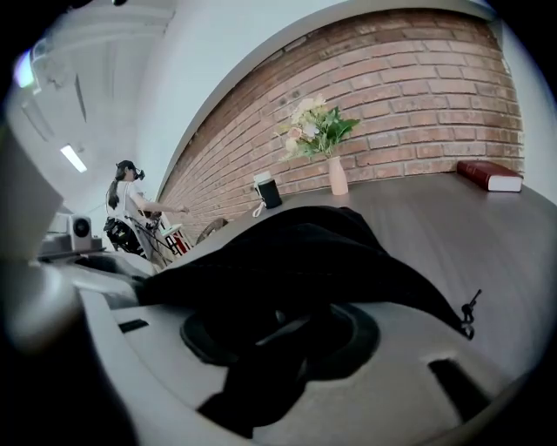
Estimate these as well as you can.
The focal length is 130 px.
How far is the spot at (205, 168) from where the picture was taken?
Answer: 104 cm
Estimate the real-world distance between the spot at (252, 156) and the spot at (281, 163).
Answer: 20 cm
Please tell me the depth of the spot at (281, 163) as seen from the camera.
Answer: 66 cm
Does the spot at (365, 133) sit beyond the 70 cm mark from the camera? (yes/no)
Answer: no
